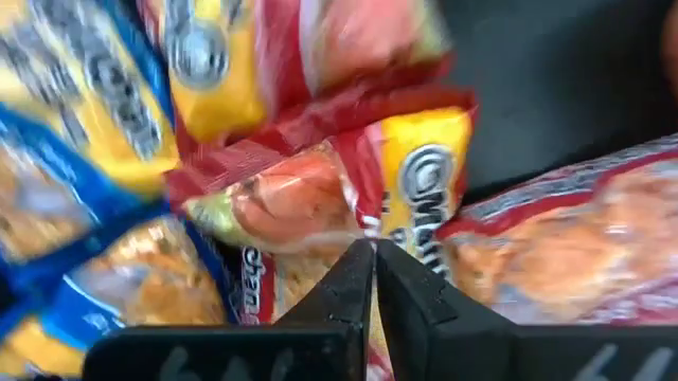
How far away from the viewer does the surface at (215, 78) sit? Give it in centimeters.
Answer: around 12.6 cm
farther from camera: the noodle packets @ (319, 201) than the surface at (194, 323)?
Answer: no
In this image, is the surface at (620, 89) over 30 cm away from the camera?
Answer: no
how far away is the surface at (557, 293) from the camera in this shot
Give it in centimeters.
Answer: around 12.6 cm
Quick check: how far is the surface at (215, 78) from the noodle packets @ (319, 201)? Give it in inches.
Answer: around 2.4 in
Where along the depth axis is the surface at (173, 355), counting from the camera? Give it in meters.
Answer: around 0.035 m
